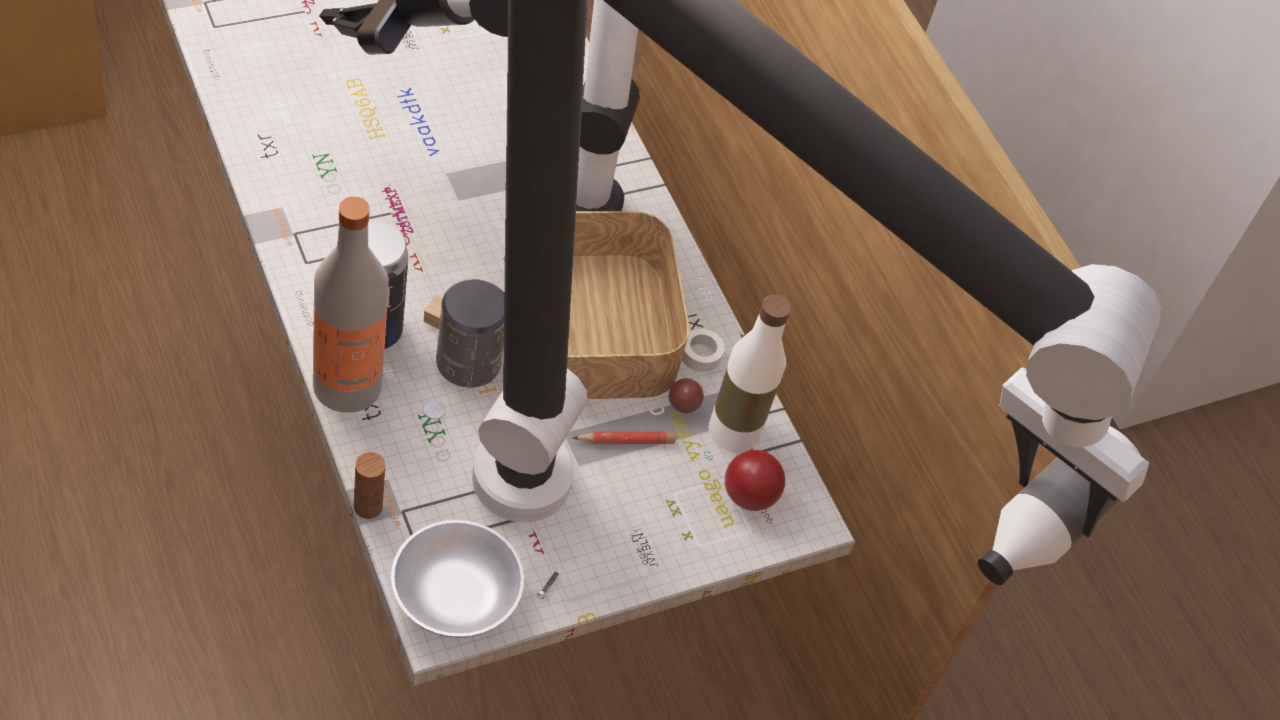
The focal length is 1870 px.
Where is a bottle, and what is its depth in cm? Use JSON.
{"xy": [349, 316], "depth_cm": 191.4}
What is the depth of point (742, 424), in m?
2.055
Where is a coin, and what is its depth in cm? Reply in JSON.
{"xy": [434, 409], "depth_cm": 207.1}
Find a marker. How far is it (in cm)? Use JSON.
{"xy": [628, 437], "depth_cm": 207.4}
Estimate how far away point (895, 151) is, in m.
1.418
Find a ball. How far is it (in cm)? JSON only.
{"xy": [754, 480], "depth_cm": 200.7}
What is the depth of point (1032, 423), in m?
1.588
